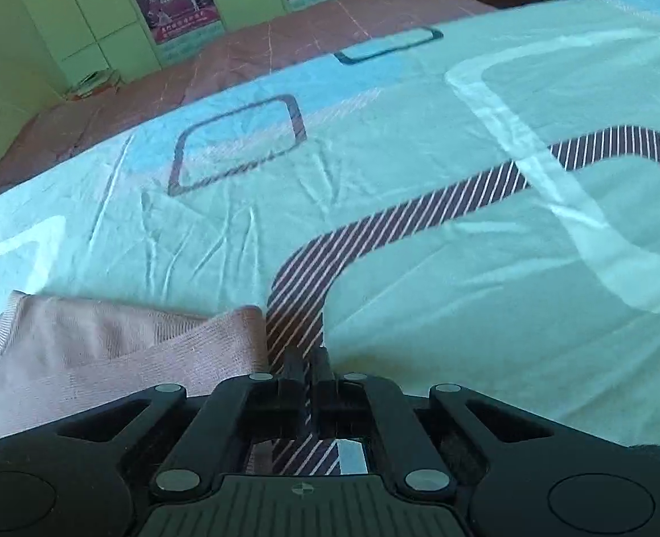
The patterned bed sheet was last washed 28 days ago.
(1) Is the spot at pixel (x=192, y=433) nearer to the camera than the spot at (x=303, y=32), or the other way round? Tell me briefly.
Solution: The spot at pixel (x=192, y=433), by the look of it.
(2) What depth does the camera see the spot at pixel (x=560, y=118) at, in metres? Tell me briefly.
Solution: 0.220 meters from the camera.
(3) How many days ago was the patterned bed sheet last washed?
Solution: It was last washed 28 days ago.
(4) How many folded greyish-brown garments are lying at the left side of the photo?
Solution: There is one folded garment.
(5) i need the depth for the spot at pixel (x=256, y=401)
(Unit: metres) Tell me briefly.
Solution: Its depth is about 0.094 meters.
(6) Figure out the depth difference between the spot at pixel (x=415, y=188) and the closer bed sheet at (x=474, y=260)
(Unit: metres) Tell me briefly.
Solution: The spot at pixel (x=415, y=188) is 0.039 meters farther back.
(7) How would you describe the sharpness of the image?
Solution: Slightly soft
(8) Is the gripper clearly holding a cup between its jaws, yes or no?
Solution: No
